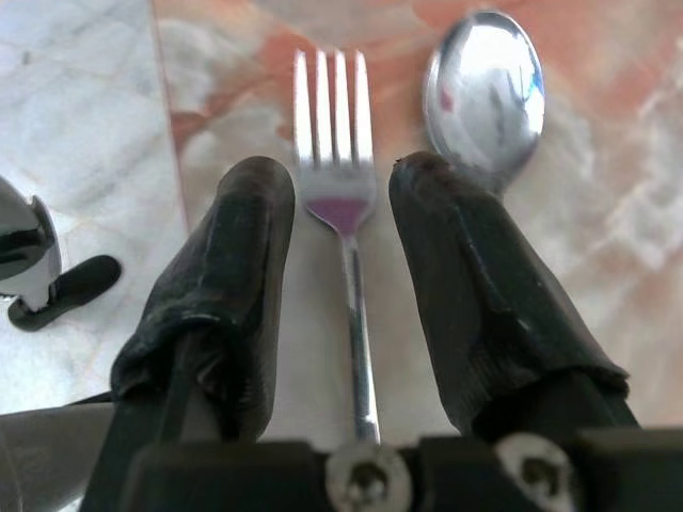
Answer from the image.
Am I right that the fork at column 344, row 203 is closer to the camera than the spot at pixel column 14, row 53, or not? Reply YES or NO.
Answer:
YES
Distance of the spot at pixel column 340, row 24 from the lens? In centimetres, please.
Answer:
Around 14.9 cm.
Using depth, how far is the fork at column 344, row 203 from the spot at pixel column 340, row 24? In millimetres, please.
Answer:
I'd say 72 mm.
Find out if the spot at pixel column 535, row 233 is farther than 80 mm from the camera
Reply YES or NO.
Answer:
YES
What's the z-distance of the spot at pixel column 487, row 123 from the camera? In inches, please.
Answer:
Estimated at 4.9 in.
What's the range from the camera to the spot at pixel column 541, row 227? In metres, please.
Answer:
It's about 0.133 m away.
